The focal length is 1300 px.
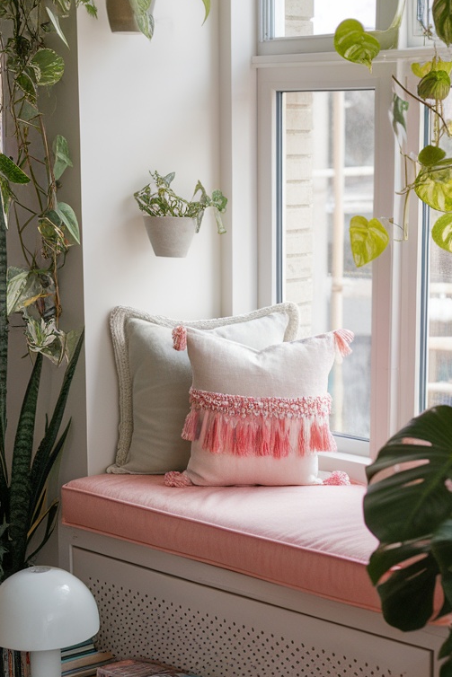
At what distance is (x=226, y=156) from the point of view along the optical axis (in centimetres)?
376

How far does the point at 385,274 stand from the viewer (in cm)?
339

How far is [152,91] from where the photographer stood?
11.8 feet

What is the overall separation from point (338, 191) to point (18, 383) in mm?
1078

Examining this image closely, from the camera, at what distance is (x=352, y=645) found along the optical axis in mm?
2742

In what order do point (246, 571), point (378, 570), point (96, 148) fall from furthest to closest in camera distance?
point (96, 148) → point (246, 571) → point (378, 570)

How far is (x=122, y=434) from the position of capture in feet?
11.7

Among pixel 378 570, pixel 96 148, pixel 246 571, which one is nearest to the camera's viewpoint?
pixel 378 570

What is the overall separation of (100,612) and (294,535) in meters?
0.81

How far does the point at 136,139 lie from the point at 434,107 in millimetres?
852

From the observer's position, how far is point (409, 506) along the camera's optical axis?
82.7 inches

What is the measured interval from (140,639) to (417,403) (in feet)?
3.10

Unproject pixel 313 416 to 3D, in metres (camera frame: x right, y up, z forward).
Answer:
(0.22, -0.20, 3.31)

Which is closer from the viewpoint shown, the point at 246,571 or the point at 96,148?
the point at 246,571

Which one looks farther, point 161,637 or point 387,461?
point 161,637

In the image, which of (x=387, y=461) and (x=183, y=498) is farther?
(x=183, y=498)

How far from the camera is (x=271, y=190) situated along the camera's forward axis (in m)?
3.79

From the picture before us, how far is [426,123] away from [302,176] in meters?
0.51

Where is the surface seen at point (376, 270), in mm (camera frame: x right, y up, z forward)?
(396, 177, 3416)

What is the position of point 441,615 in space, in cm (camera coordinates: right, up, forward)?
(33, -43, 198)

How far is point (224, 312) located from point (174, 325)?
0.85 feet

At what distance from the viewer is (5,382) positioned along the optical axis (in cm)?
355

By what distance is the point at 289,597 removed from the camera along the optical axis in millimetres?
2878
